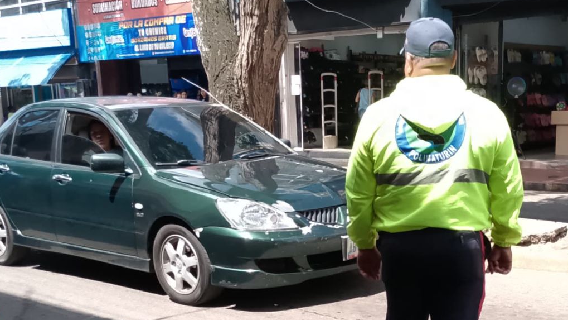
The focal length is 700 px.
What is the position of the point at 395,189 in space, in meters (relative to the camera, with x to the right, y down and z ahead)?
(0.44, 0.11, 2.71)

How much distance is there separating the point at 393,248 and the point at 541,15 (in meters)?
13.8

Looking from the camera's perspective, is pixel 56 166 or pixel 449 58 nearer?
pixel 449 58

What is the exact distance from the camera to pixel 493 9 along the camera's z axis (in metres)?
15.3

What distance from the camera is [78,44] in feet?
76.4

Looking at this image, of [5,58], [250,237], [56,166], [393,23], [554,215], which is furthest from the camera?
[5,58]

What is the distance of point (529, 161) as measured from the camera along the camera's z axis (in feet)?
48.6

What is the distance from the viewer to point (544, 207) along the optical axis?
32.6 feet

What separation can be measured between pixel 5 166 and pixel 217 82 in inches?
112

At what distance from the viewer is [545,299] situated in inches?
217

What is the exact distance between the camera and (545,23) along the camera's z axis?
1785 cm

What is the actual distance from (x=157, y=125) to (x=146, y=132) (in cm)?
13

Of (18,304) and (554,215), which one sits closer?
(18,304)

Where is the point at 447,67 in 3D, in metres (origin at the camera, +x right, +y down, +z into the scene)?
(0.67, -0.38, 2.83)

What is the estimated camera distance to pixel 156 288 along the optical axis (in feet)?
20.7

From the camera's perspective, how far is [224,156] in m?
6.25

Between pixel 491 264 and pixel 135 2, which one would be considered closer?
pixel 491 264

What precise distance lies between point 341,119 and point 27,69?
1120 cm

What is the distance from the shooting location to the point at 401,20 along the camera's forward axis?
16.0 m

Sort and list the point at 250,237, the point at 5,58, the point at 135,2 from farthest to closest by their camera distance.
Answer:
1. the point at 5,58
2. the point at 135,2
3. the point at 250,237

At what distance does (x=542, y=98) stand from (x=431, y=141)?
16.2 m

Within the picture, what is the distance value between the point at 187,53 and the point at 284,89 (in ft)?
10.4

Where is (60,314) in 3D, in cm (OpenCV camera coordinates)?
(-180, 124, 565)
